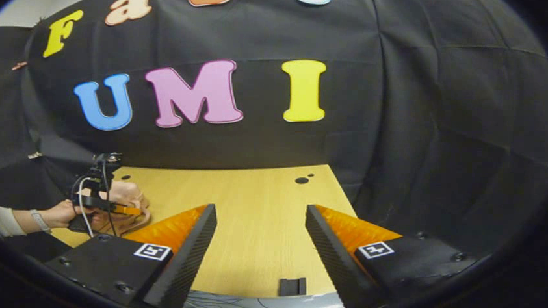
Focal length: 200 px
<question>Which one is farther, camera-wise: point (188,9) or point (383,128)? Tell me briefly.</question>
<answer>point (383,128)</answer>
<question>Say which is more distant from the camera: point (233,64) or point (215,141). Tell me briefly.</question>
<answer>It would be point (215,141).</answer>
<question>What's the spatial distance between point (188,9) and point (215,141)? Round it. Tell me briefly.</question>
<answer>Just about 0.66 meters.</answer>
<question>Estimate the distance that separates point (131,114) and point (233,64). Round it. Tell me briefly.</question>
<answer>Just about 0.53 meters.</answer>
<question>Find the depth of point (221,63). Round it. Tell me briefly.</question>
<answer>0.63 meters, roughly.</answer>
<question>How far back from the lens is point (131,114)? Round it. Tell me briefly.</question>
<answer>Looks like 0.70 meters.</answer>
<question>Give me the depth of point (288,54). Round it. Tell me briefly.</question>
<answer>Depth: 0.63 meters.</answer>
